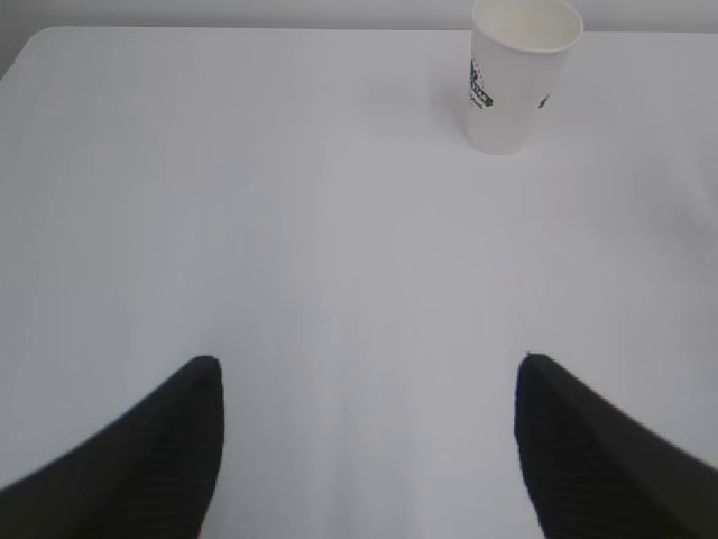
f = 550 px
> What depth would a depth sensor at the camera report for point <560, 241>? No need to be exact. Say it as you would aloud.
Forty-five centimetres
> Range to the paper cup seen at <518, 73>? No need to be exact. Say it as you would aloud.
Forty-three centimetres
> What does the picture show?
It shows a white cup on a pale tabletop, with two dark gripper fingers in the foreground.
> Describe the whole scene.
A white cup with small dark markings stands near the far edge of a plain, pale table. Two dark gripper fingers reach in from the bottom corners. The rest of the tabletop in view is mostly bare.
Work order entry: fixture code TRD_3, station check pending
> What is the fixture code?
The fixture code is TRD_3.
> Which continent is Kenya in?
Kenya is in Africa.
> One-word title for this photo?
Cup
